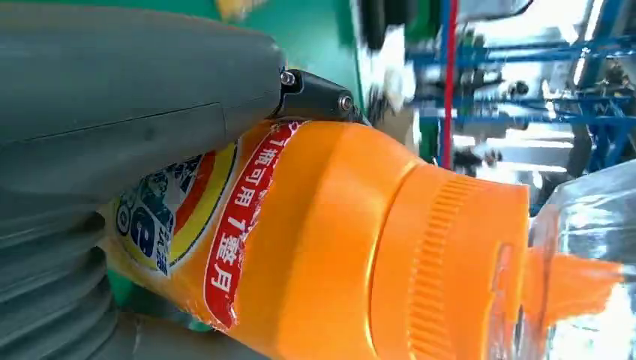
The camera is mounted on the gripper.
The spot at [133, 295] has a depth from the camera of 0.304 m.
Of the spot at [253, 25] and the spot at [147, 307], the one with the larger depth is the spot at [253, 25].
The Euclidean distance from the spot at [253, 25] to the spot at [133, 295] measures 0.346 m.
